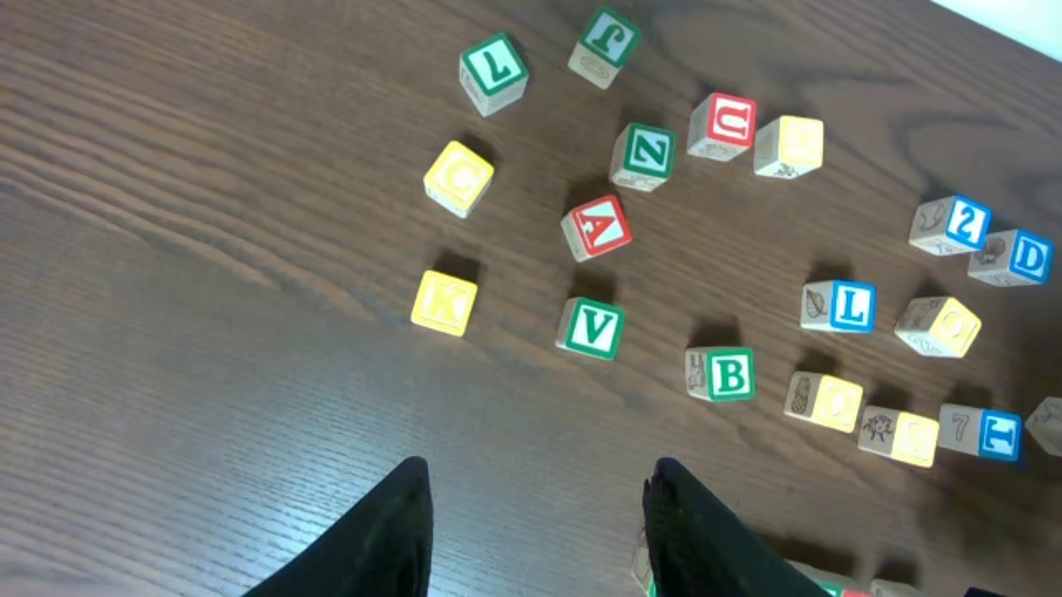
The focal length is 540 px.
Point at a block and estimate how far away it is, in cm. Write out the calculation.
Pixel: (1013, 262)
Edges: (1010, 231), (1010, 286)
Apparent span = 286 - 231 = 55 px
Real span ~ 3.8 cm
Distance = focal length * real span / apparent span = 540 * 3.8 / 55 = 37.3 cm
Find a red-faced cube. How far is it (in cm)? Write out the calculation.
Pixel: (724, 115)
Edges: (690, 121), (754, 133)
Apparent span = sqrt((754 - 690)**2 + (133 - 121)**2) = 65 px
Real span ~ 4.0 cm
Distance = focal length * real span / apparent span = 540 * 4.0 / 65 = 33.2 cm
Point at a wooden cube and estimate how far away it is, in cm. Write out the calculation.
Pixel: (492, 68)
Edges: (477, 45), (508, 103)
Apparent span = sqrt((508 - 477)**2 + (103 - 45)**2) = 66 px
Real span ~ 3.6 cm
Distance = focal length * real span / apparent span = 540 * 3.6 / 66 = 29.5 cm
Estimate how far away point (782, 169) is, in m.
0.347
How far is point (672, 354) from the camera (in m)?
0.347
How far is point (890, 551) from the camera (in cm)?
36.3
